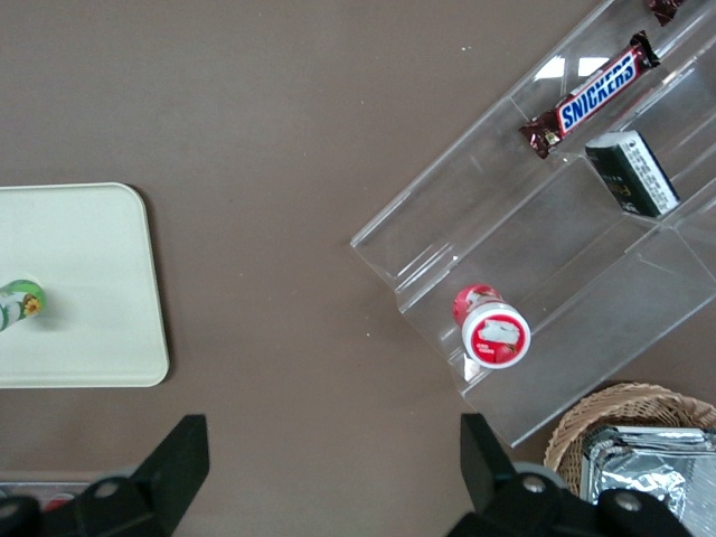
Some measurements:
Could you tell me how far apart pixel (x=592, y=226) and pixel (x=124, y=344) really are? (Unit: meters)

roughly 0.605 meters

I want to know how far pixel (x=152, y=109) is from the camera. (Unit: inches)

Its depth is about 19.5 inches.

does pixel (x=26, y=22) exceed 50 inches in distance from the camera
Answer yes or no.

No.

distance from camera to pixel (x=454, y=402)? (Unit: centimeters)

Pixel (x=454, y=402) sits about 56.5 centimeters away.

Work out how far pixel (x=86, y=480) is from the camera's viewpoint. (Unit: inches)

24.4 inches, roughly.

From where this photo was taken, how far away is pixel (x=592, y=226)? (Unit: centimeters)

Pixel (x=592, y=226) sits about 50.2 centimeters away.

